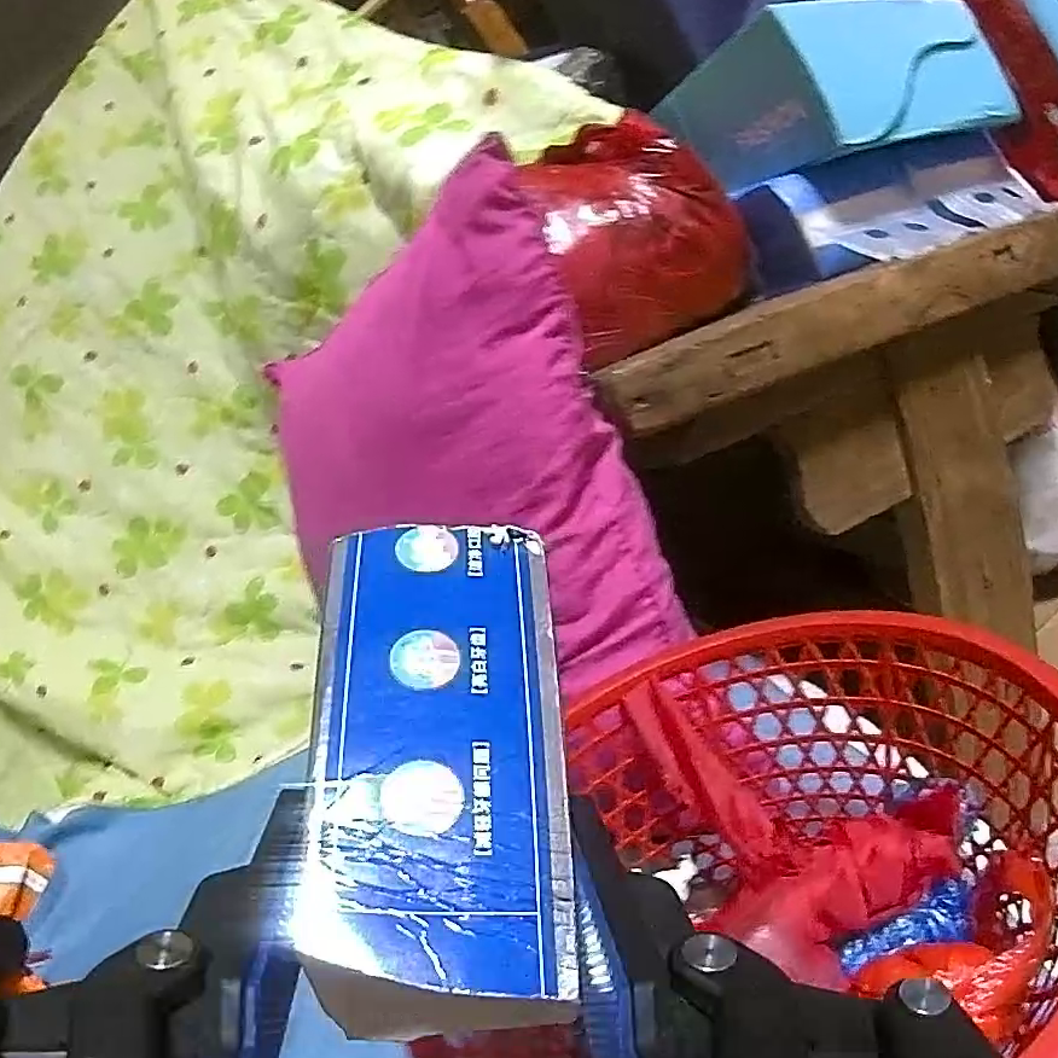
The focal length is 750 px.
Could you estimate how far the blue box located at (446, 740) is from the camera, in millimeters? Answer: Approximately 110 mm.
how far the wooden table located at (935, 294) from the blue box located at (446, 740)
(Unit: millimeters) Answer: Best guess: 444 mm.
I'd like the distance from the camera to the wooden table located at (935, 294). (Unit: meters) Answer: Approximately 0.346 m.
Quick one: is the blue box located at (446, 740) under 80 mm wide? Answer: yes
